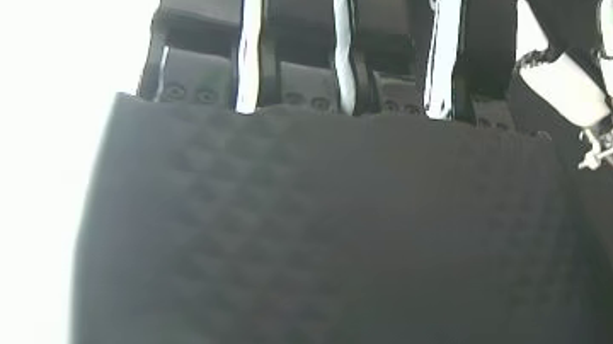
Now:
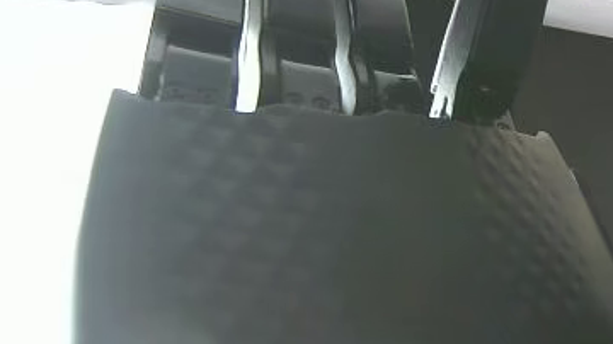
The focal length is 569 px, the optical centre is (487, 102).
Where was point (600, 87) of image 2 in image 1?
out of view
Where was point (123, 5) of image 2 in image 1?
out of view
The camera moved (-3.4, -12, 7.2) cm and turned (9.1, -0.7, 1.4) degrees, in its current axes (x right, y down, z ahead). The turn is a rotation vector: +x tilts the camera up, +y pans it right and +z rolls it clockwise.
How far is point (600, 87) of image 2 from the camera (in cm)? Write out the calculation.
Same point in image 1: out of view, so can't triangulate
Depth ≈ 89.7 cm
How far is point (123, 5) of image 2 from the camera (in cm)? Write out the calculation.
Same point in image 1: out of view, so can't triangulate
Depth ≈ 40.6 cm
